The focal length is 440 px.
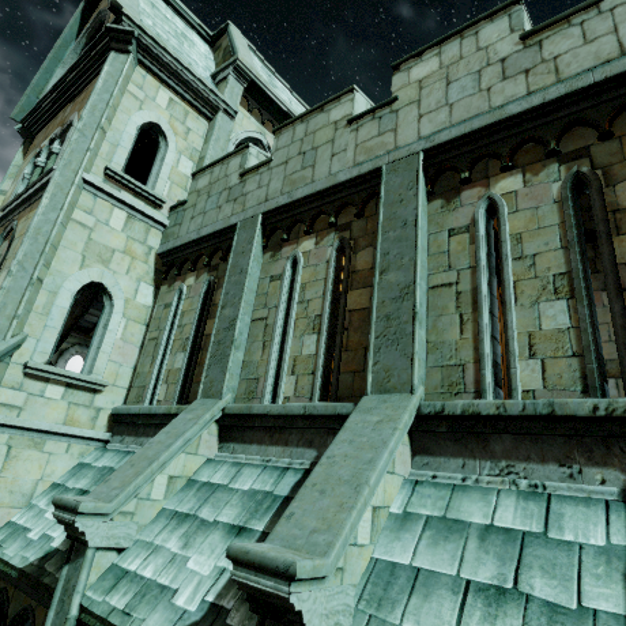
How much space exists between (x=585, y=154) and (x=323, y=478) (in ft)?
14.5

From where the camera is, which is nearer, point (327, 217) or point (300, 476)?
point (300, 476)

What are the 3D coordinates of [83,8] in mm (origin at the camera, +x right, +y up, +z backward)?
(-7448, 9890, -13587)

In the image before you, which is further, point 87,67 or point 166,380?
point 87,67

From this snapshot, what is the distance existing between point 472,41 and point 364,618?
23.1ft

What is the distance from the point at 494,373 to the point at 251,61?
12.7 meters

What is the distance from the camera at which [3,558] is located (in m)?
6.51

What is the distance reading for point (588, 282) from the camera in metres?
4.24

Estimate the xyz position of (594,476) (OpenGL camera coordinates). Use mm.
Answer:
(2333, -1349, -3680)

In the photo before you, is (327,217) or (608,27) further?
(327,217)

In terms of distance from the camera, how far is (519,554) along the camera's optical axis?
3.39 metres

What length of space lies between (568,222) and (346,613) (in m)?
4.15

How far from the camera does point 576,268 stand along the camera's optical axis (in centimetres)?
428

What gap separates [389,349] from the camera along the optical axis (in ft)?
16.8

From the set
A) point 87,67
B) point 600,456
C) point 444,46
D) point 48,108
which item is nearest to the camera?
point 600,456

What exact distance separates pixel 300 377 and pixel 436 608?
334cm

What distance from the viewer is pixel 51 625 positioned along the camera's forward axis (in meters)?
5.14

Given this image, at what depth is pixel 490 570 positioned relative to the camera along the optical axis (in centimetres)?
337

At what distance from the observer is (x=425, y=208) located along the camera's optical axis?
5.72 m

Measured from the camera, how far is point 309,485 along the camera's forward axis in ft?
13.5

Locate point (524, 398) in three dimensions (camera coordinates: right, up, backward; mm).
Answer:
(2049, -812, -4249)

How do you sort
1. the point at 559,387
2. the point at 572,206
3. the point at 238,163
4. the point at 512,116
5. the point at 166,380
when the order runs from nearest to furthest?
1. the point at 559,387
2. the point at 572,206
3. the point at 512,116
4. the point at 166,380
5. the point at 238,163

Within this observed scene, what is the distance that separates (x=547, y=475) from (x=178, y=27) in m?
15.5
